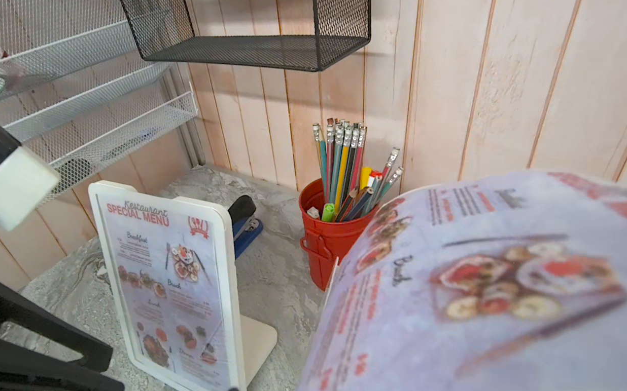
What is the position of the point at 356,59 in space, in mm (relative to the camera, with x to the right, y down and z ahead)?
(55, -176, 492)

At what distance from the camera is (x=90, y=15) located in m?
0.565

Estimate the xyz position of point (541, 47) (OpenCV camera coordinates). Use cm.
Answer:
(22.8, -13.9, 38.1)

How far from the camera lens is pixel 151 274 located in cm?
31.3

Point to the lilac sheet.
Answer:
(492, 306)

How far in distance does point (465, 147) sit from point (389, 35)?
0.166m

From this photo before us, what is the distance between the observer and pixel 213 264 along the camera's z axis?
271 millimetres

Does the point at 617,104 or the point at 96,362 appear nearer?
the point at 96,362

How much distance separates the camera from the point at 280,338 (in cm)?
40.6

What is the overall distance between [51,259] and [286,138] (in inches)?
19.67

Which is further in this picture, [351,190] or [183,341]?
[351,190]

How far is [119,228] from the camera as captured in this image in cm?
31.2

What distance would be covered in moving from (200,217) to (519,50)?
366 mm

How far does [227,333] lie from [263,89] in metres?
0.435

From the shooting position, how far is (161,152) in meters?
0.731

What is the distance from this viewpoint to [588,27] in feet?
1.169

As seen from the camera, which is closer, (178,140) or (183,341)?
(183,341)

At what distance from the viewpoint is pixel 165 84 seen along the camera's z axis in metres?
0.629
